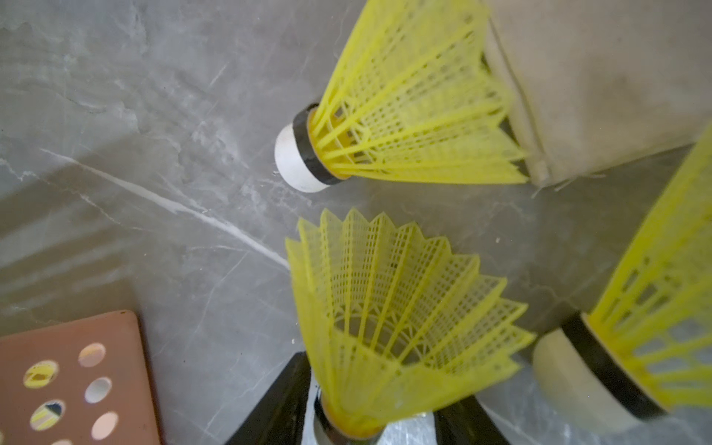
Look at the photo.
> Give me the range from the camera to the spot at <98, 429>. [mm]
Approximately 107 millimeters.
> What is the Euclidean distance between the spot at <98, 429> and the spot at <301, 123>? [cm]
Looks like 14.9 centimeters.
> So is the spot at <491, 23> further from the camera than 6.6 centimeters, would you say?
yes
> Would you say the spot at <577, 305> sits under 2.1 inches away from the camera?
no
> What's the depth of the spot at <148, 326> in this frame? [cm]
Its depth is about 13.6 centimeters.
